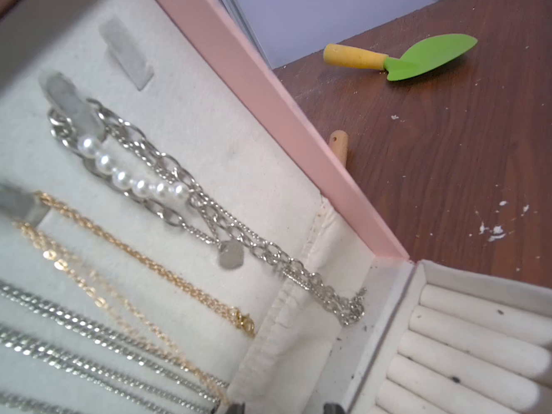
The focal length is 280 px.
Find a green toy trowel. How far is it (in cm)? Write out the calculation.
Position in the image: (434, 50)
Edge pixels: (334, 64), (461, 54)
Apparent size = √((461 − 334)² + (64 − 54)²) = 127 px
Actual size ≈ 16.7 cm
Distance = focal length × actual size ÷ apparent size = 280 × 16.7 ÷ 127 = 36.8 cm
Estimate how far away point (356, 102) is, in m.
0.376
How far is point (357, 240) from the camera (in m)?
0.197
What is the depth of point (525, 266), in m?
0.186
